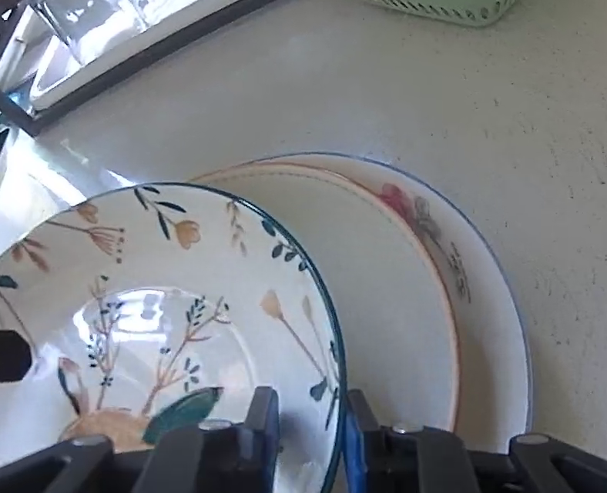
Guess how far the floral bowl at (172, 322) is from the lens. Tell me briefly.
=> 20.4 cm from the camera.
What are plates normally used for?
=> They are normally used for serving and eating food.
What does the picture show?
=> Three overlapping plates or shallow dishes, some with floral designs, sit on a pale speckled surface in front of a dark gripper.
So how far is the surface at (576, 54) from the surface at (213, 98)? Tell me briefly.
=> 21.3 cm
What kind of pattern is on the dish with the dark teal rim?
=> Floral
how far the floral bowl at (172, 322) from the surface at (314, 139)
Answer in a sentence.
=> I'd say 12.8 cm.
